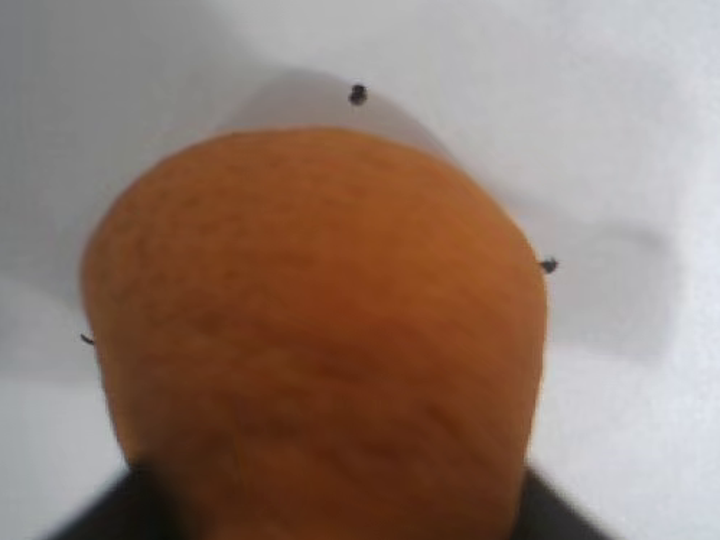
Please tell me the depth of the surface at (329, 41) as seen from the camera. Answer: around 12.2 centimeters
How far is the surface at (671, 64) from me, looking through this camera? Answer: around 12.0 centimeters
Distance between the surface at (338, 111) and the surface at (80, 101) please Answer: around 4.6 centimeters
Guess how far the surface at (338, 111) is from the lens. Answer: around 12.5 centimeters
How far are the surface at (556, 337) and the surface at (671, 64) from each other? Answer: around 5.0 centimeters
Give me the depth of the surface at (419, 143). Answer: around 12.6 centimeters
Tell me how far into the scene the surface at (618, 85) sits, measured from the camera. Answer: around 12.1 centimeters
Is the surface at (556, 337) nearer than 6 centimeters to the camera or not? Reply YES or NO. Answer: NO
